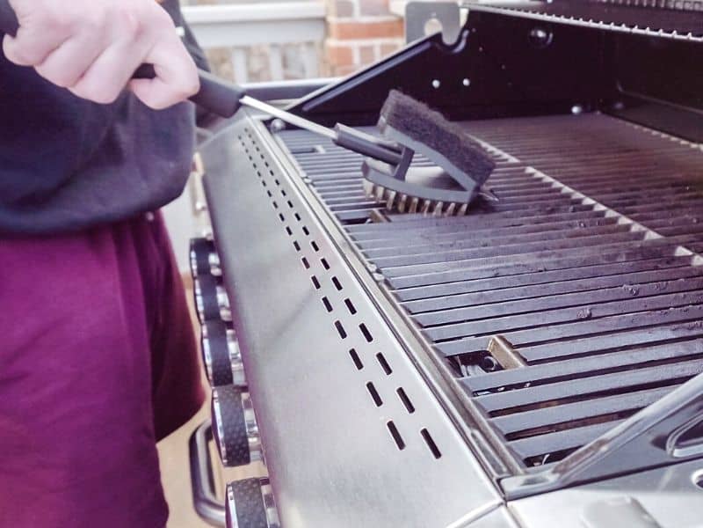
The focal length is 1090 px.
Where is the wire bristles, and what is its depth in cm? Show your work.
Location: (413, 202)
Opposite edges: (366, 192), (466, 213)
Size in the image = sqrt((466 - 366)**2 + (213 - 192)**2) = 102 px
Actual size ~ 11.6 cm
Depth = focal length * actual size / size in the image = 1090 * 11.6 / 102 = 124.0 cm
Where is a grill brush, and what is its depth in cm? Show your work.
Location: (438, 150)
Opposite edges: (380, 118), (468, 202)
Size in the image = sqrt((468 - 380)**2 + (202 - 118)**2) = 122 px
Actual size ~ 13.9 cm
Depth = focal length * actual size / size in the image = 1090 * 13.9 / 122 = 124.2 cm
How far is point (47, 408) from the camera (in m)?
1.33
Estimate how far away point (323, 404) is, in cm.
93.2
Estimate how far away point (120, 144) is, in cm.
146.3
